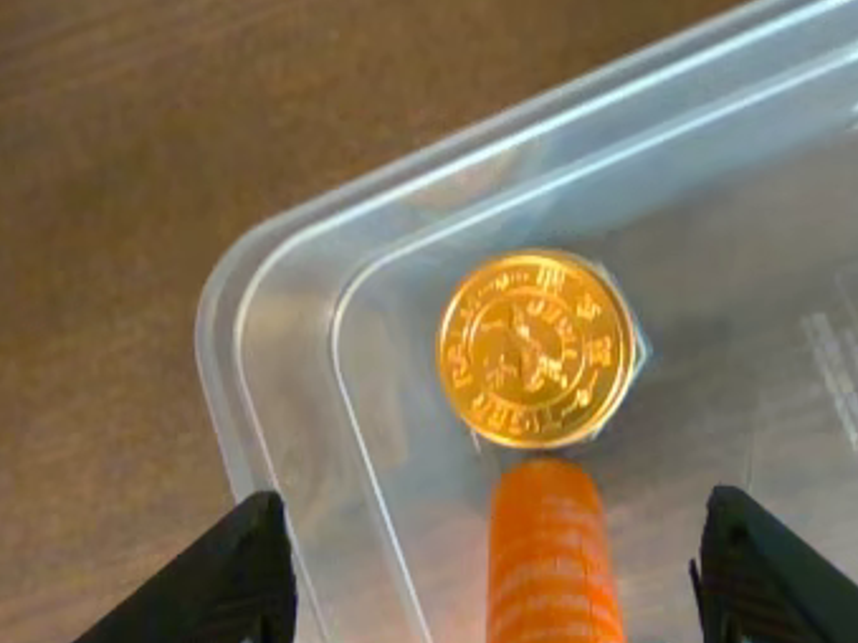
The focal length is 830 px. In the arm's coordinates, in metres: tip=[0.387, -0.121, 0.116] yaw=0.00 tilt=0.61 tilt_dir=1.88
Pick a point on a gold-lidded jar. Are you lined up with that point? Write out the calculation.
Gold-lidded jar: at (537, 350)
Where the gripper would land, going straight down: (570, 456)
Offset right in the picture ~ -0.006 m
Offset up in the picture ~ 0.021 m
Picture right, in the arm's axes = (cos(yaw), sin(yaw)) = (cos(0.00), sin(0.00)) = (1.000, 0.000)
Picture up, in the arm's axes = (-sin(yaw), cos(yaw)) = (0.000, 1.000)
Move = offset right * picture right + offset up * picture up = -0.006 * (1.000, 0.000) + 0.021 * (0.000, 1.000) = (-0.006, 0.021) m
Target = tip + move = (0.387, -0.121) + (-0.006, 0.021) = (0.381, -0.100) m
Length of the move = sqrt((-0.006)**2 + 0.021**2) = 0.022 m
Lined up (within 0.02 m)? 0.022 >= 0.02, so no
